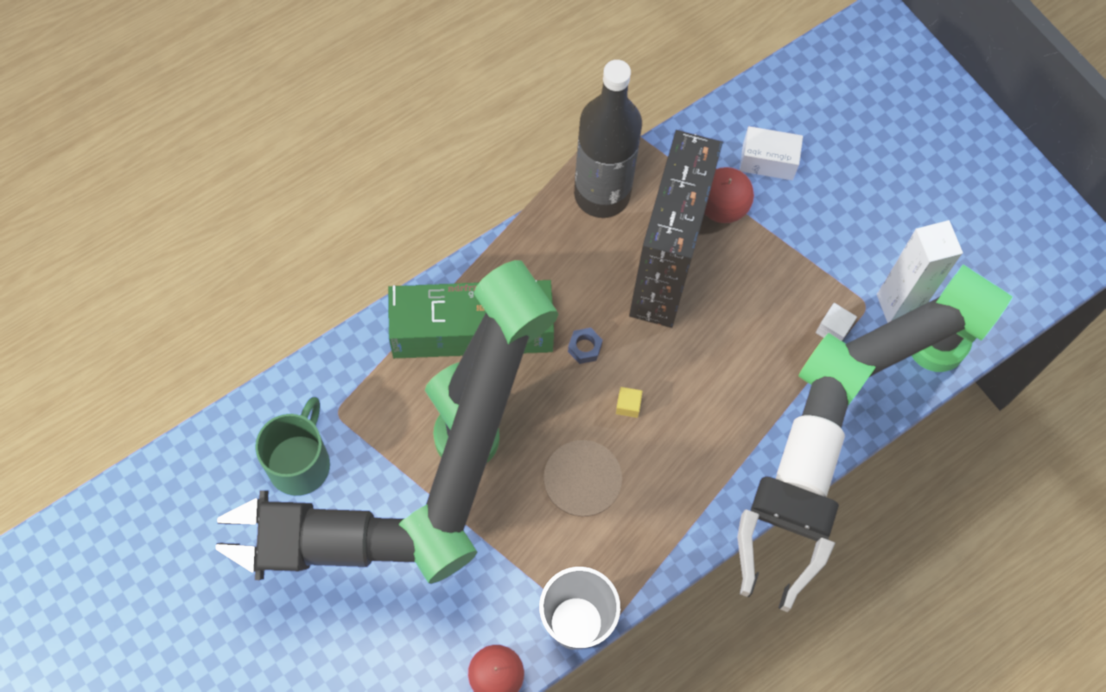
Prompt: Which sits closer to the camera, point (278, 349) or the box located at (771, 153), in this frame?
Response: The box located at (771, 153).

Prompt: What depth does the camera see the bottle located at (607, 146) at? Roughly is fine.
Response: 171 centimeters.

Prompt: Tell me the distance between the camera and the nut located at (588, 336). Roughly is fine.
Response: 182 centimeters.

Prompt: How far is point (797, 140) from where the picture was taken? Roughly is fine.
Response: 189 centimeters.

